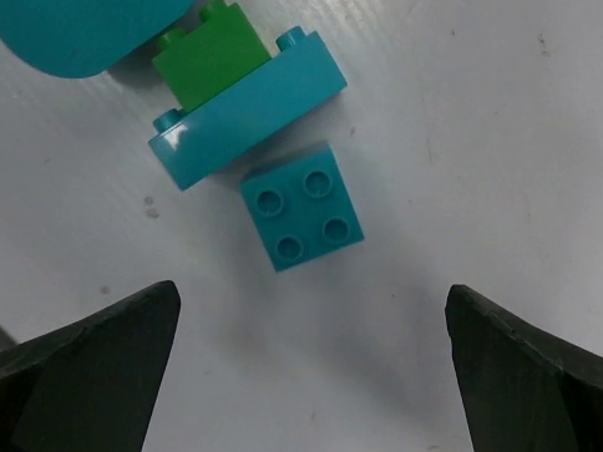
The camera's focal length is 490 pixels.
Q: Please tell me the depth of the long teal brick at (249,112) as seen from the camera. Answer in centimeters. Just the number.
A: 15.3
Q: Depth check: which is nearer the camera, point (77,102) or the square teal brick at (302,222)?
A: square teal brick at (302,222)
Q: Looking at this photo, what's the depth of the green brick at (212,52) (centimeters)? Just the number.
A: 15.0
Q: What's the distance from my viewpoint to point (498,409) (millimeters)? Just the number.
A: 99
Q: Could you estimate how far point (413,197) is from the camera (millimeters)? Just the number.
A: 192
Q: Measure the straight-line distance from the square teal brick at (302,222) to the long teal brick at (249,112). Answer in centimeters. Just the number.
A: 3.8
